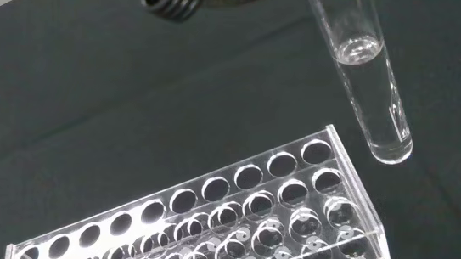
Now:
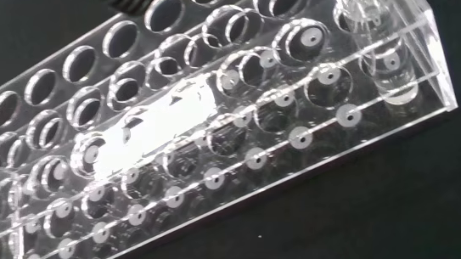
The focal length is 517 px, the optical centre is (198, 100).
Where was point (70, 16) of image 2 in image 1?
[94, 170]
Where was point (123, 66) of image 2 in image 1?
[148, 229]
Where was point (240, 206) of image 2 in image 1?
out of view
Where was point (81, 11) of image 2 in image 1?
[103, 167]
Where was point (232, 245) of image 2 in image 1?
out of view
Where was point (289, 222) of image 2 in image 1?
out of view
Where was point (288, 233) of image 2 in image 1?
out of view
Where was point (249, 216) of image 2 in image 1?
out of view
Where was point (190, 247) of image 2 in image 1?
out of view
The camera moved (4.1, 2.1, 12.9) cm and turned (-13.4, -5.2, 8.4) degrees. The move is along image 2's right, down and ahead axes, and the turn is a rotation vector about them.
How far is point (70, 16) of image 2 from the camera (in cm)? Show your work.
Match in image 1: (94, 170)
Lens distortion: small
Without the rotation = (94, 170) rotated by (13.4, 5.2, -8.4) degrees = (145, 59)
Parallax in x = 145 - 70 = 75 px
Pixels from centre = 145 - 198 = -53 px
Depth = (focal length * move right - pixels from centre * move ahead) / parallax = (517 * 4.1 - (-53) * 12.9) / 75 = (2119.7 - (-683.7)) / 75 = 2803.4 / 75 = 37.4 cm
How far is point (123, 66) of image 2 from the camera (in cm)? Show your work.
Match in image 1: (148, 229)
Lens distortion: small
Without the rotation = (148, 229) rotated by (13.4, 5.2, -8.4) degrees = (206, 108)
Parallax in x = 206 - 123 = 83 px
Pixels from centre = 206 - 198 = 8 px
Depth = (focal length * move right - pixels from centre * move ahead) / parallax = (517 * 4.1 - 8 * 12.9) / 83 = (2119.7 - 103.2) / 83 = 2016.5 / 83 = 24.3 cm
